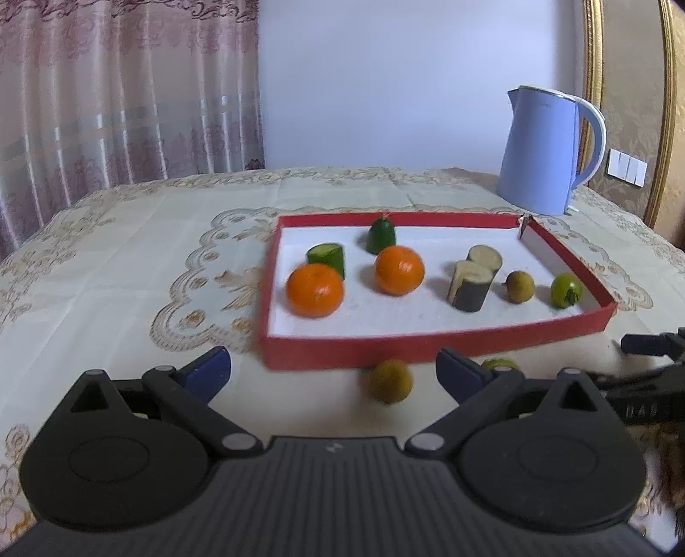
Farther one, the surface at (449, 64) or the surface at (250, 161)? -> The surface at (250, 161)
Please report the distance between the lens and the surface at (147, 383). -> About 3.1 inches
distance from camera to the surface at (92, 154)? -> About 23.6 inches
